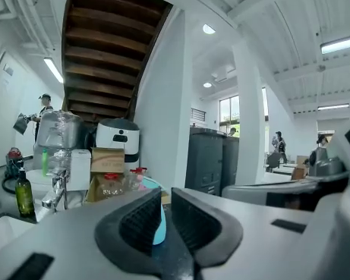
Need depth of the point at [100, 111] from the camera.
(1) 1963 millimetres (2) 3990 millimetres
(1) 1963 millimetres
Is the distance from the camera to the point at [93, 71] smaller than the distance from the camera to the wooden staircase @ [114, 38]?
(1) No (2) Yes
(1) No
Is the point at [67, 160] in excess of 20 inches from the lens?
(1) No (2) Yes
(2) Yes
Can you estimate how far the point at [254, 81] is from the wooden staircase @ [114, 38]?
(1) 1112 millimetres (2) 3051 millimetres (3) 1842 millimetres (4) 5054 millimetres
(3) 1842 millimetres
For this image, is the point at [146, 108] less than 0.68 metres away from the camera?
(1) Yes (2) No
(2) No
